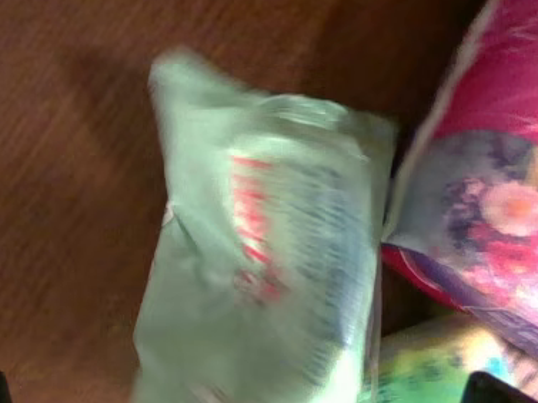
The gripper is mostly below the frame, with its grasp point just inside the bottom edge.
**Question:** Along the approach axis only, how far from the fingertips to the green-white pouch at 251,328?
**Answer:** 4.6 cm

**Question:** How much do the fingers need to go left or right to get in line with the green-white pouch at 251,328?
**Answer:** 0.7 cm to the right

